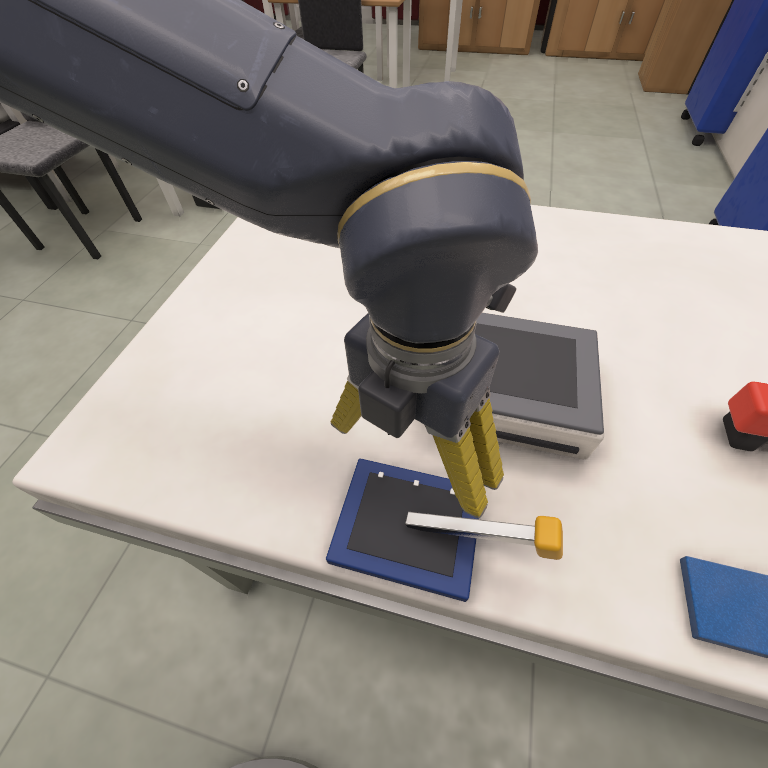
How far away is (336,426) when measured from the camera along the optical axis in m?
0.39

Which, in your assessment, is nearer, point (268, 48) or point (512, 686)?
point (268, 48)

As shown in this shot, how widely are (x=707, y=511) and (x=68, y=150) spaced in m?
2.59

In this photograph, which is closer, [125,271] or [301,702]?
[301,702]

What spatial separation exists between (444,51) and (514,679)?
514.5 cm

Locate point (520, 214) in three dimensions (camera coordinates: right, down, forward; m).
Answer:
(0.053, -0.066, 0.159)

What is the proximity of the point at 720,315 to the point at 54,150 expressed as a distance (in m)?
2.52

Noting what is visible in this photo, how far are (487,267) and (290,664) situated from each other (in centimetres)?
120.7

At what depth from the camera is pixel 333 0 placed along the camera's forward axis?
8.028ft

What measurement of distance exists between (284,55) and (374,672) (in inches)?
48.77

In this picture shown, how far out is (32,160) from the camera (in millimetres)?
1784

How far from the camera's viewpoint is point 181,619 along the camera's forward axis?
112.8 centimetres

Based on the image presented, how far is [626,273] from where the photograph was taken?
76.9 cm

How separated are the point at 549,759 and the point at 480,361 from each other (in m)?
1.16

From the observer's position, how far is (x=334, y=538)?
469mm

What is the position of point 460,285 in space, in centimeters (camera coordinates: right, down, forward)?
(3.5, -4.5, 18.7)

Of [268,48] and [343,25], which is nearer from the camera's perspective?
[268,48]

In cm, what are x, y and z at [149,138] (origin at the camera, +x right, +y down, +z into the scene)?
(-8.9, -9.4, 15.7)

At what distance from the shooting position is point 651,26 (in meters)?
3.60

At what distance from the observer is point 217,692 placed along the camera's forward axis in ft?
3.38

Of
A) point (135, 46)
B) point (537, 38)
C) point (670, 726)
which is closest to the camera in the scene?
point (135, 46)

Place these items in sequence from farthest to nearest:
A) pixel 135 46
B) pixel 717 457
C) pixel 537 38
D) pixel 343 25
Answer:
pixel 537 38 → pixel 343 25 → pixel 717 457 → pixel 135 46

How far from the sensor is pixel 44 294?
1980 millimetres
